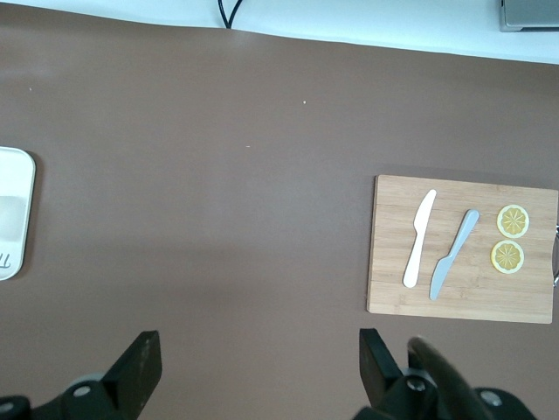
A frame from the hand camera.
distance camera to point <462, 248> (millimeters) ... 585
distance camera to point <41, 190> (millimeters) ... 570
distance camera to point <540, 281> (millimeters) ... 592
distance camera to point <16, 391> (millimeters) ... 558
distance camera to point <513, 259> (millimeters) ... 590
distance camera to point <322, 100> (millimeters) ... 598
